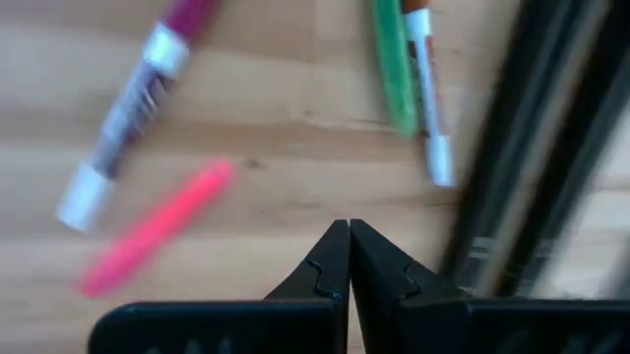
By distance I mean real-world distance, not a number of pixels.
| Euclidean distance the spot at (239, 236) to the spot at (262, 146) | 2.0 in |
| Distance (the spot at (256, 48), the spot at (205, 220)) | 3.3 in |
| larger camera distance the spot at (262, 146) or the spot at (545, 210) | The spot at (545, 210) |
| closer one (the spot at (597, 129), the spot at (256, 48)) | The spot at (256, 48) |
| the spot at (152, 262) depth value | 6.2 in |
